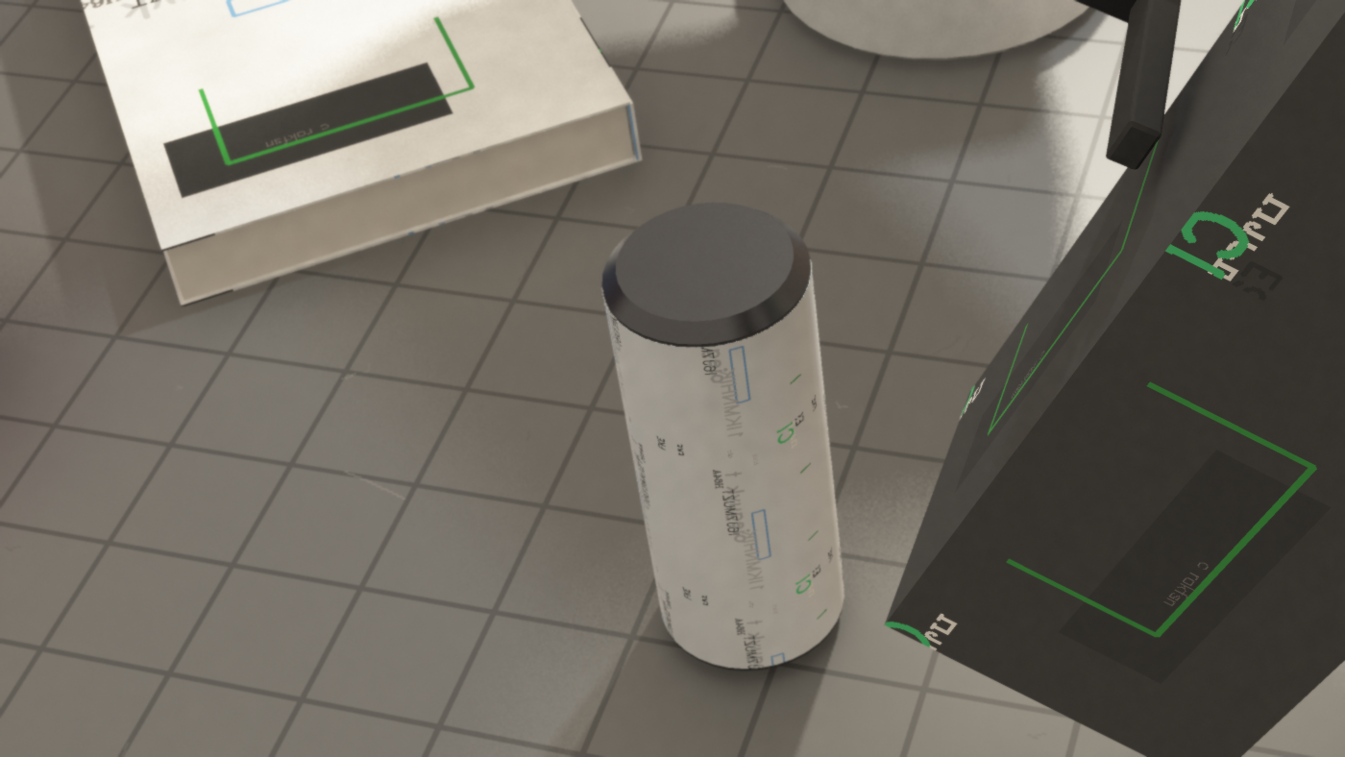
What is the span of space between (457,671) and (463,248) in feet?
0.615

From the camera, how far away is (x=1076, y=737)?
64.9 centimetres

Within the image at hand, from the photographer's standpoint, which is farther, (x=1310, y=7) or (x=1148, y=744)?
(x=1148, y=744)

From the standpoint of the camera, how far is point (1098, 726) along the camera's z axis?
46.7 cm

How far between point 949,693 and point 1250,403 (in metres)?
0.284

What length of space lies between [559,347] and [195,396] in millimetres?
121

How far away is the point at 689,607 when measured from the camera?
26.08 inches

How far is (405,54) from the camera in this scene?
868 millimetres

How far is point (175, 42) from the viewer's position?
89.0 cm

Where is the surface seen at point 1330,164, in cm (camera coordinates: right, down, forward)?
(9.7, -3.2, 35.4)

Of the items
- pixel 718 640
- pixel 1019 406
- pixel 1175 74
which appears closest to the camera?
pixel 1019 406

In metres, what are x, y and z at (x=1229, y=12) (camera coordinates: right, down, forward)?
(0.202, -0.133, 0.872)

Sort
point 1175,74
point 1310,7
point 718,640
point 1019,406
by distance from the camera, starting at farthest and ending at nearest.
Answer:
point 1175,74 → point 718,640 → point 1019,406 → point 1310,7

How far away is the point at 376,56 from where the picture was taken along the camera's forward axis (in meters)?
0.869

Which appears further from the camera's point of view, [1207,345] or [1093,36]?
[1093,36]

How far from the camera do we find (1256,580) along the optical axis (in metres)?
0.423

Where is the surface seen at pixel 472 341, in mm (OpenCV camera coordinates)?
(-66, -12, 792)

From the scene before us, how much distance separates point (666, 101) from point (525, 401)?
15.7cm

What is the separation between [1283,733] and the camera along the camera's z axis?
0.642m

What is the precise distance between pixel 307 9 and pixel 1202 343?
0.570 metres

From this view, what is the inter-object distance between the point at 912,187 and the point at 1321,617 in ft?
1.358

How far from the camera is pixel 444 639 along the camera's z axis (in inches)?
27.57
